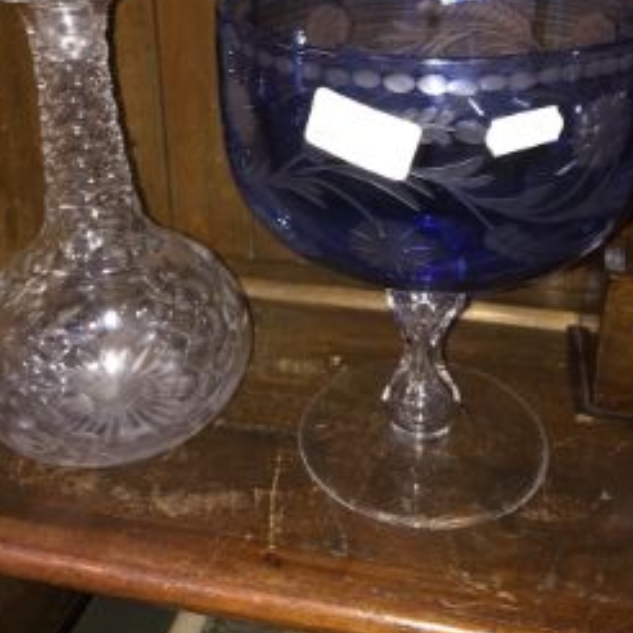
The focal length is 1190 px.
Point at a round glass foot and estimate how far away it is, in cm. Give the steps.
Position in the image: (431, 464)
Opposite edges: (299, 441), (546, 464)
Span in pixels = √((546 − 299)² + (464 − 441)²) = 248 px
Actual span ≈ 11.3 cm
Depth = focal length × actual span / span in pixels = 1190 × 11.3 / 248 = 54.2 cm
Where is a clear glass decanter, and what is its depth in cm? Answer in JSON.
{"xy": [99, 256], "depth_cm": 54.2}
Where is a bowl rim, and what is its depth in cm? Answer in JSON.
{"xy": [454, 60], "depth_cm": 40.2}
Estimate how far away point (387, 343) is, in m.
0.640
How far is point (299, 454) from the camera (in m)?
0.546
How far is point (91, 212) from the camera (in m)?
0.536
